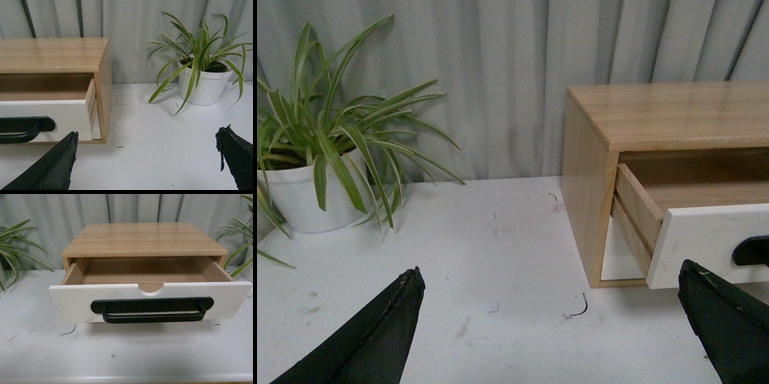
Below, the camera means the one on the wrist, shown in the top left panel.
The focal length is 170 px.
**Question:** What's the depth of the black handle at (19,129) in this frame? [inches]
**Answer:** approx. 10.4 inches

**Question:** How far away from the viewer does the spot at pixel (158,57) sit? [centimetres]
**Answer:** approx. 64.2 centimetres

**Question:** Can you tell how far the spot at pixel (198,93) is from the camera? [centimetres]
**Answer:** approx. 54.5 centimetres

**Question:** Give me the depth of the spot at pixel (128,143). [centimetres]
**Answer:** approx. 43.3 centimetres

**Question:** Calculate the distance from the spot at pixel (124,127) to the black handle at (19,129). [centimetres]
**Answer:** approx. 27.7 centimetres

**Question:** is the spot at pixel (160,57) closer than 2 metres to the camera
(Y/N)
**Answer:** Y

